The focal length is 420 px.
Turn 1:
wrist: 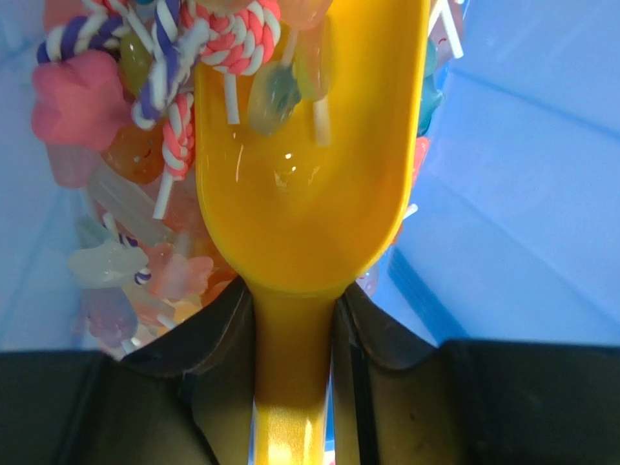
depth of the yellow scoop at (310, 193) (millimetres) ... 126
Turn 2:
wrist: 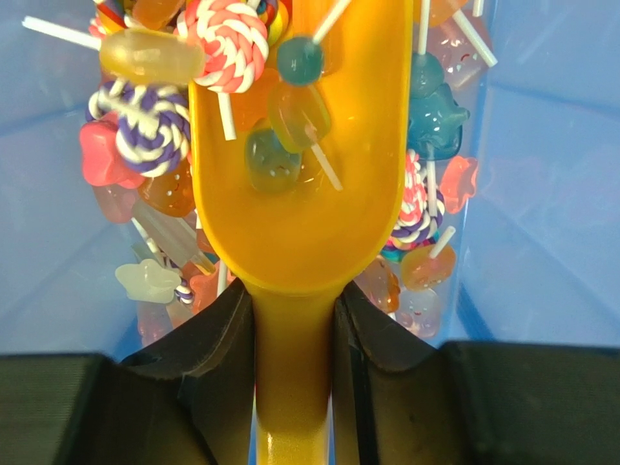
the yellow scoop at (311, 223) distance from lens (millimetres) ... 124
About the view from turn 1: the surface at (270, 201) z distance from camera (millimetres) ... 124
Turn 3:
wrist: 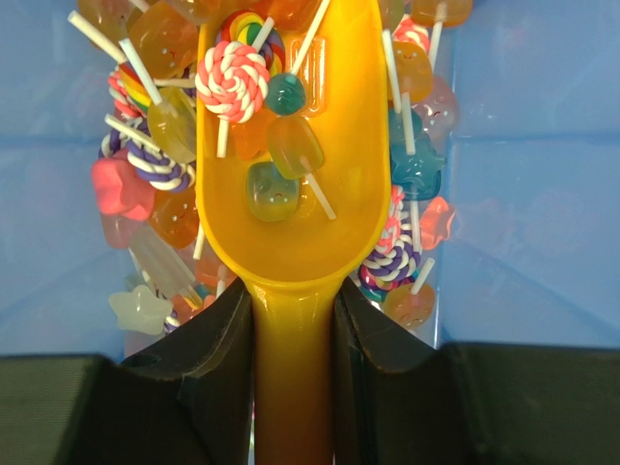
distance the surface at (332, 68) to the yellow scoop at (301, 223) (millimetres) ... 53
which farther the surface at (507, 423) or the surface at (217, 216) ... surface at (217, 216)
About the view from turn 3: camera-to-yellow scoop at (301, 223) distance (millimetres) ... 137
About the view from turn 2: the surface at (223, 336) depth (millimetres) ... 87
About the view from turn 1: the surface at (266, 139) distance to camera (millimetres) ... 120
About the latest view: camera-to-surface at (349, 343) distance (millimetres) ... 85
